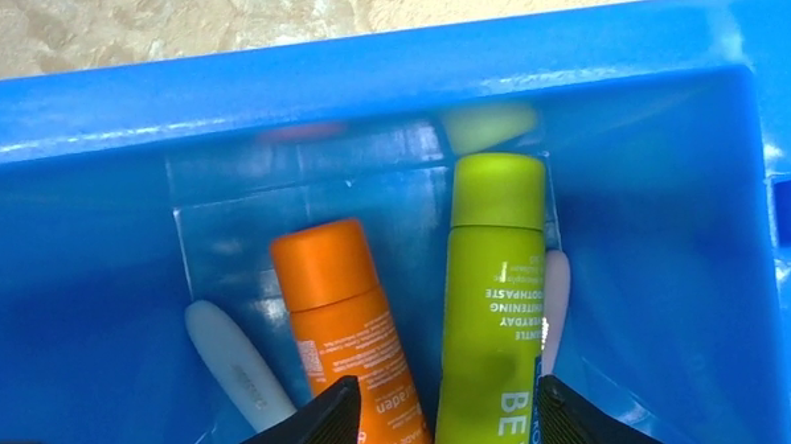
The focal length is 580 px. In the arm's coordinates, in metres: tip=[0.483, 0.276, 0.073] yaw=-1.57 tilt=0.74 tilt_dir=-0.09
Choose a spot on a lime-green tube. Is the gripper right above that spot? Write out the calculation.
Lime-green tube: pixel (490, 301)
Going straight down, the gripper lands at: (442, 363)
Gap right in the image ≈ 0.014 m
Gap up in the image ≈ 0.019 m
Image right, in the arm's axes = (cos(yaw), sin(yaw)) = (cos(-1.57), sin(-1.57)) = (0.001, -1.000)
Image up, in the arm's axes = (-sin(yaw), cos(yaw)) = (1.000, 0.001)
Move = gap right * image right + gap up * image up = 0.014 * (0.001, -1.000) + 0.019 * (1.000, 0.001) = (0.019, -0.014) m
New position = tip + move = (0.483, 0.276) + (0.019, -0.014) = (0.502, 0.262) m
Length of the move = sqrt(0.019^2 + (-0.014)^2) = 0.024 m
Lined up (within 0.02 m)? 0.024 >= 0.02, so no
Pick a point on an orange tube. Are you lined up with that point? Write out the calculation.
Orange tube: pixel (344, 315)
Going straight down, the gripper lands at: (442, 363)
Gap right in the image ≈ -0.028 m
Gap up in the image ≈ 0.015 m
Image right, in the arm's axes = (cos(yaw), sin(yaw)) = (cos(-1.57), sin(-1.57)) = (0.001, -1.000)
Image up, in the arm's axes = (-sin(yaw), cos(yaw)) = (1.000, 0.001)
Move = gap right * image right + gap up * image up = -0.028 * (0.001, -1.000) + 0.015 * (1.000, 0.001) = (0.015, 0.028) m
New position = tip + move = (0.483, 0.276) + (0.015, 0.028) = (0.498, 0.304) m
Length of the move = sqrt(0.015^2 + 0.028^2) = 0.032 m
Lined up (within 0.02 m)? 0.032 >= 0.02, so no
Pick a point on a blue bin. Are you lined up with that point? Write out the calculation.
Blue bin: pixel (681, 77)
Going straight down, the gripper lands at: (442, 363)
Gap right in the image ≈ 0.033 m
Gap up in the image ≈ 0.062 m
Image right, in the arm's axes = (cos(yaw), sin(yaw)) = (cos(-1.57), sin(-1.57)) = (0.001, -1.000)
Image up, in the arm's axes = (-sin(yaw), cos(yaw)) = (1.000, 0.001)
Move = gap right * image right + gap up * image up = 0.033 * (0.001, -1.000) + 0.062 * (1.000, 0.001) = (0.062, -0.033) m
New position = tip + move = (0.483, 0.276) + (0.062, -0.033) = (0.545, 0.243) m
Length of the move = sqrt(0.062^2 + (-0.033)^2) = 0.070 m
Lined up (within 0.02 m)? 0.070 >= 0.02, so no
